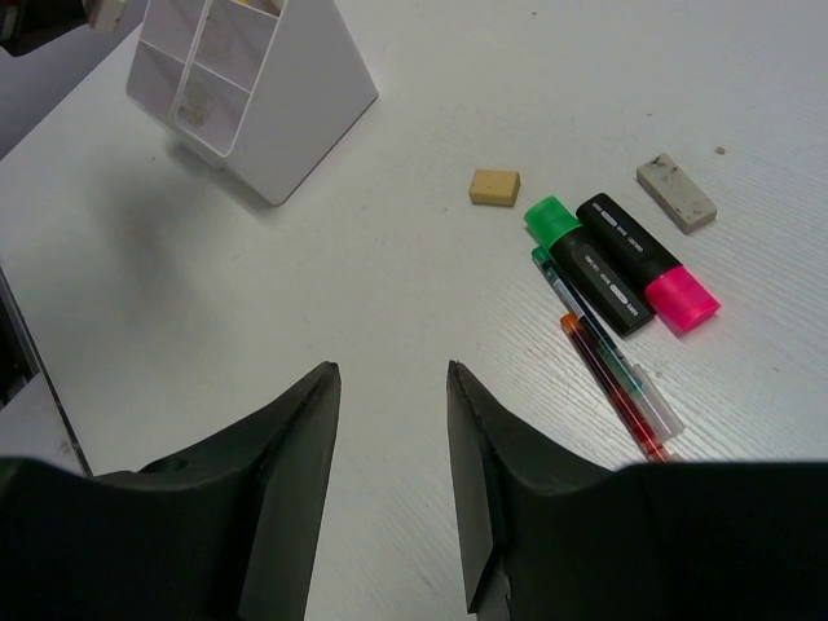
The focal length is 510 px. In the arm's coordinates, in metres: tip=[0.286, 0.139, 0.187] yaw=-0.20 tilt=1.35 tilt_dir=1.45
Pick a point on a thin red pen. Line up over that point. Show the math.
Thin red pen: at (622, 401)
Going straight down, the gripper lands at: (501, 469)
Error right in the image ≈ 0.072 m
Error up in the image ≈ 0.033 m
Image right, in the arm's axes = (cos(yaw), sin(yaw)) = (cos(-0.20), sin(-0.20)) = (0.980, -0.199)
Image up, in the arm's axes = (-sin(yaw), cos(yaw)) = (0.199, 0.980)
Move = error right * image right + error up * image up = 0.072 * (0.980, -0.199) + 0.033 * (0.199, 0.980) = (0.077, 0.018) m
Goal = tip + move = (0.286, 0.139) + (0.077, 0.018) = (0.363, 0.157) m
Length of the move = sqrt(0.077^2 + 0.018^2) = 0.079 m
Lined up before moving (within 0.02 m)? 0.079 >= 0.02, so no
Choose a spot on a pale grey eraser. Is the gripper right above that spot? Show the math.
Pale grey eraser: at (665, 181)
Going straight down, the gripper lands at: (501, 469)
Error right in the image ≈ 0.120 m
Error up in the image ≈ 0.169 m
Image right, in the arm's axes = (cos(yaw), sin(yaw)) = (cos(-0.20), sin(-0.20)) = (0.980, -0.199)
Image up, in the arm's axes = (-sin(yaw), cos(yaw)) = (0.199, 0.980)
Move = error right * image right + error up * image up = 0.120 * (0.980, -0.199) + 0.169 * (0.199, 0.980) = (0.151, 0.142) m
Goal = tip + move = (0.286, 0.139) + (0.151, 0.142) = (0.437, 0.281) m
Length of the move = sqrt(0.151^2 + 0.142^2) = 0.207 m
Lined up (within 0.02 m)? 0.207 >= 0.02, so no
